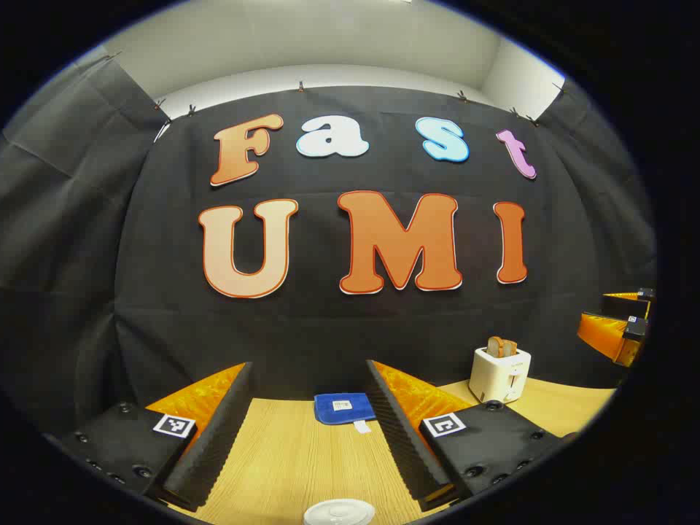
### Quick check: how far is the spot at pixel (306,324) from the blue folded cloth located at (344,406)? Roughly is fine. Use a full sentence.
Measured point to point, the spot at pixel (306,324) and the blue folded cloth located at (344,406) are 29 centimetres apart.

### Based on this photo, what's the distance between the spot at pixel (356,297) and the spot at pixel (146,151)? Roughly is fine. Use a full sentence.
The segment joining the spot at pixel (356,297) and the spot at pixel (146,151) has a length of 101 centimetres.

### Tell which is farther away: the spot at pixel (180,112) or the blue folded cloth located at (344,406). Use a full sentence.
Given the spot at pixel (180,112) and the blue folded cloth located at (344,406), the farther one from the lens is the spot at pixel (180,112).

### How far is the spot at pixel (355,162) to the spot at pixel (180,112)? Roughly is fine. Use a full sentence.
In the real scene, the spot at pixel (355,162) and the spot at pixel (180,112) are separated by 85 centimetres, point to point.

